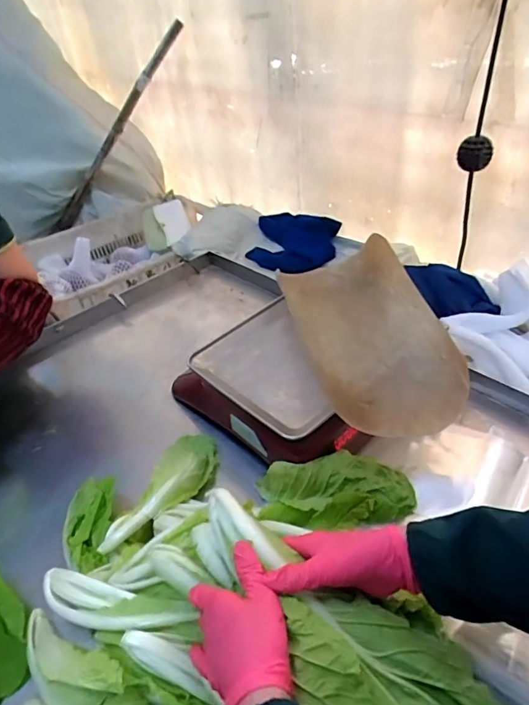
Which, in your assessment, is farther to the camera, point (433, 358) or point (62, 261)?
point (62, 261)

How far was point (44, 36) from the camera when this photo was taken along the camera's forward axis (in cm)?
158.3

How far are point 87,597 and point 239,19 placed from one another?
1.20 meters

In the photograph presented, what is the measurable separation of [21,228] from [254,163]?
1.00 meters

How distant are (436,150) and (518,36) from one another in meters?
0.22

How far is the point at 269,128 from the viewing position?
117.8cm

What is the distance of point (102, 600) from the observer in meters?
0.50

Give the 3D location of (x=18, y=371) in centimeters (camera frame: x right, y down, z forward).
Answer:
(-48.5, 3.8, 91.7)

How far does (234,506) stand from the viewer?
0.45 m

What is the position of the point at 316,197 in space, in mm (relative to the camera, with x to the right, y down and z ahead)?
(141, -419, 1243)

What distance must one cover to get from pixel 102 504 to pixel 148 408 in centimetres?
23.2

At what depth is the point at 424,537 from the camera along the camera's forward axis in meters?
0.40

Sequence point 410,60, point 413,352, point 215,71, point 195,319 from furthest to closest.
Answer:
point 215,71, point 195,319, point 410,60, point 413,352

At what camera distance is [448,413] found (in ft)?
1.77

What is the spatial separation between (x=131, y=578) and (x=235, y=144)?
121.1cm

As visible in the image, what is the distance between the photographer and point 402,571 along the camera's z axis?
399 mm

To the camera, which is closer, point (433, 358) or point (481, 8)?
point (433, 358)

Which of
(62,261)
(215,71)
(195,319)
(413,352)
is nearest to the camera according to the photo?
(413,352)

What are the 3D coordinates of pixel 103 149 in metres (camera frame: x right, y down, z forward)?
(-0.511, -0.645, 1.478)

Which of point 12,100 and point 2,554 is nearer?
point 2,554

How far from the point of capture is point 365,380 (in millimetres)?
618

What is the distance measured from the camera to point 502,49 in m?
0.80

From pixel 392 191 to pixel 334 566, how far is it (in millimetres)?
877
